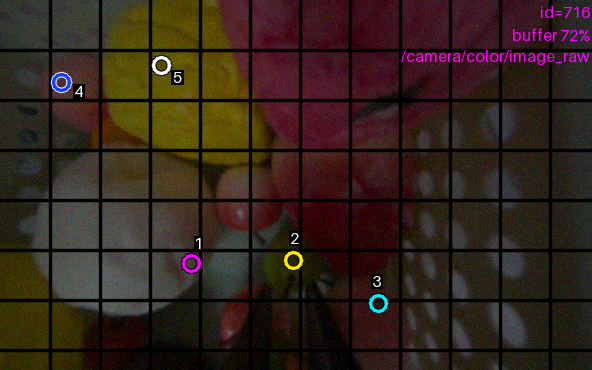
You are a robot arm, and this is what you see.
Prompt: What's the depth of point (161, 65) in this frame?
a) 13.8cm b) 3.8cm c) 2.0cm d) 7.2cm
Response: d

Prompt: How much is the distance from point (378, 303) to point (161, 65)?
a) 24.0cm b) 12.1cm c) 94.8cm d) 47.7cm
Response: b

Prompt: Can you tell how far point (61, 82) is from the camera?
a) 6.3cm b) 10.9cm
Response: b

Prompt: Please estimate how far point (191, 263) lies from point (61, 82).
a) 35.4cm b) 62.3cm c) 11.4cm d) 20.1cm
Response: c

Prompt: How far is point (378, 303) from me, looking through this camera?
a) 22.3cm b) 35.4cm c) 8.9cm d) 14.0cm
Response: c

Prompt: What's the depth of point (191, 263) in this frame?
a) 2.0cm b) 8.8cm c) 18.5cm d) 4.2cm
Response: b

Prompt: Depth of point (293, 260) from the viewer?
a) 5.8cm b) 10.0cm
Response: b

